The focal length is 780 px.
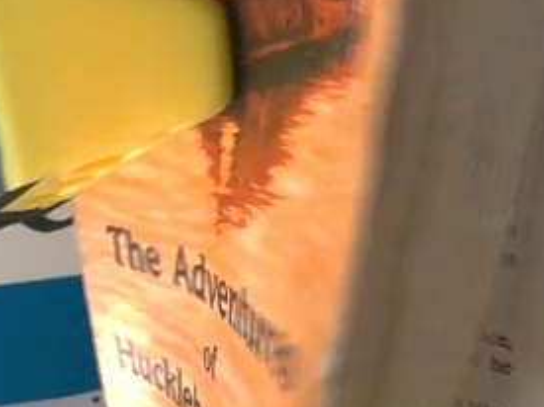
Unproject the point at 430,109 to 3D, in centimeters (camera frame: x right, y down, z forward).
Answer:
(1.7, -1.0, 8.4)

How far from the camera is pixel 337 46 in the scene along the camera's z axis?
0.288 ft

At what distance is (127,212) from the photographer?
5.45 inches

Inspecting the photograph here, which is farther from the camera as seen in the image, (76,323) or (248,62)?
(76,323)

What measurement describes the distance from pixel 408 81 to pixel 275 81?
0.071 feet

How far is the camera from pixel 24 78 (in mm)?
115

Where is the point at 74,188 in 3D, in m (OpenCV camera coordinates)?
(-0.033, -0.002, 0.133)

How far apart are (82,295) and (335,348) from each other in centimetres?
74.6

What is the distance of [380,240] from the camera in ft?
0.277

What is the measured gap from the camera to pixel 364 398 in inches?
3.36

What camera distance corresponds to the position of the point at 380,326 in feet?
0.282

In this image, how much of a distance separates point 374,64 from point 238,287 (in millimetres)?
41

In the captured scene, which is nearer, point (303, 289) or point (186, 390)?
point (303, 289)

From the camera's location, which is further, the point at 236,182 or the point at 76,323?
the point at 76,323

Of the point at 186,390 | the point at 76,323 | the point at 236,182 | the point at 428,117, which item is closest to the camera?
the point at 428,117

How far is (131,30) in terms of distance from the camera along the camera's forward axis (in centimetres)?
11.0

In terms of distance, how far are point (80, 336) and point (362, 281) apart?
75.7 centimetres

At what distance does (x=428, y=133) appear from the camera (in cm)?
8.5

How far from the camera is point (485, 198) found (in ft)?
0.300

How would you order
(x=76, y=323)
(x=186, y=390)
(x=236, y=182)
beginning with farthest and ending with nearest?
(x=76, y=323) → (x=186, y=390) → (x=236, y=182)

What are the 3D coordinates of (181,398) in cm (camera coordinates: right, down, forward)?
(-1.5, 3.3, 13.1)

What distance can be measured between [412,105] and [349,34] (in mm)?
11

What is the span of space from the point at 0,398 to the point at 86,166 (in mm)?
713
